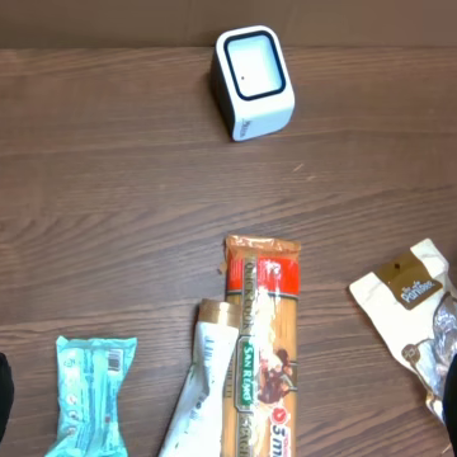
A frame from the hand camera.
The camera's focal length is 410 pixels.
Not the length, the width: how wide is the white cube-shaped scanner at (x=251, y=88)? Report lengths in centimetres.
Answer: Around 10.1 centimetres
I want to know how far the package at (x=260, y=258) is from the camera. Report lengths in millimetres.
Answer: Around 504 millimetres
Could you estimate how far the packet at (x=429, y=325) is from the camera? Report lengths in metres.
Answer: Around 0.517 metres
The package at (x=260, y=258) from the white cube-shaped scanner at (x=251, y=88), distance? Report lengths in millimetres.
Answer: Around 219 millimetres
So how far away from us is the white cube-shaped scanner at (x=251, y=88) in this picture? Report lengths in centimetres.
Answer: Around 53.1 centimetres
